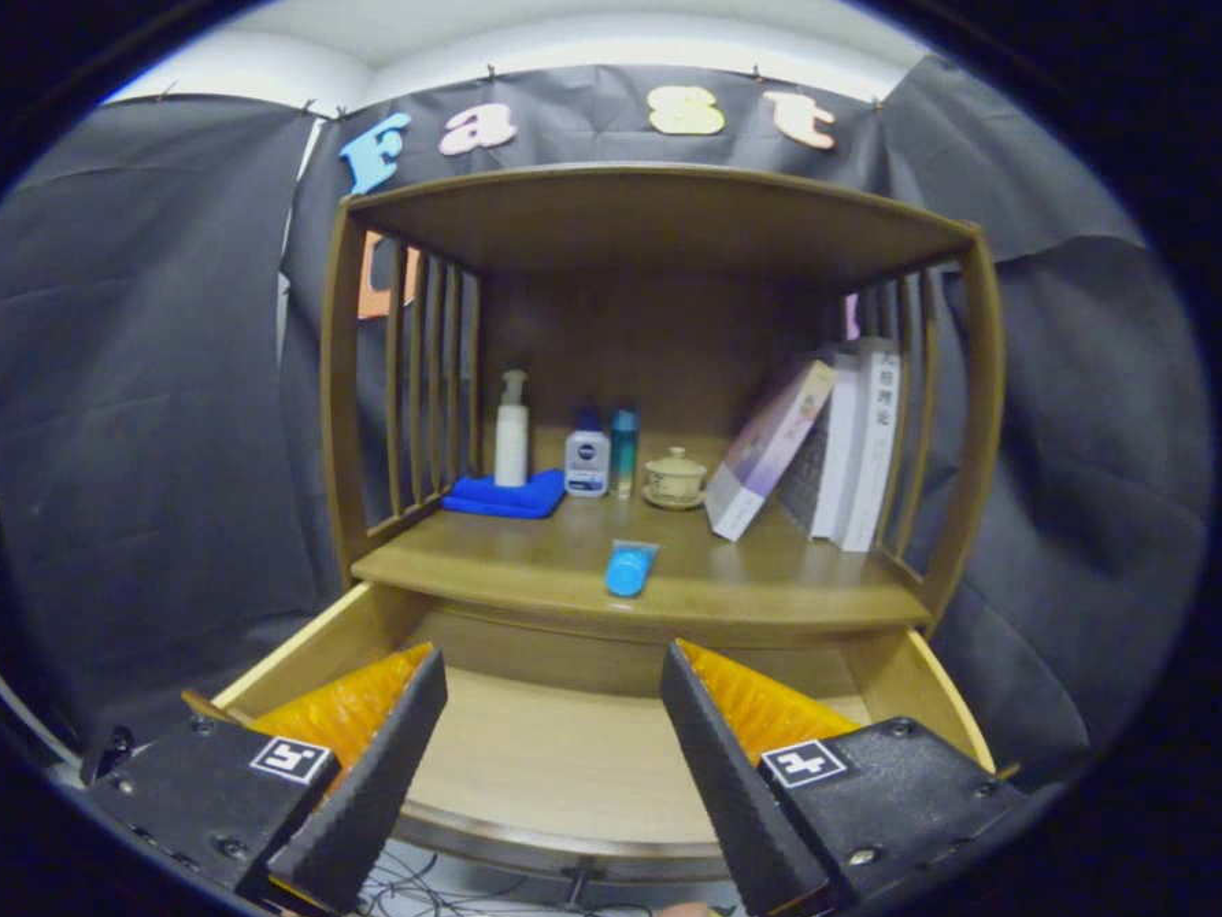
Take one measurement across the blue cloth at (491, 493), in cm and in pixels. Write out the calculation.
Physical size ≈ 15.1 cm
Endpoints: (450, 493), (563, 493)
Apparent size = 563 - 450 = 113 px
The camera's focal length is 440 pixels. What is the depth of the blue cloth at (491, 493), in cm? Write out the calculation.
Distance = focal length · physical size / apparent size = 440 · 15.1 / 113 = 58.8 cm
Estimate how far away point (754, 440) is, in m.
0.506
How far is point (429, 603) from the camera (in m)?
0.479
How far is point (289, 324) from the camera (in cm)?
93.6
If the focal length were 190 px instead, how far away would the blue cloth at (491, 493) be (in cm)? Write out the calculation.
Distance = focal length · physical size / apparent size = 190 · 15.1 / 113 = 25.4 cm
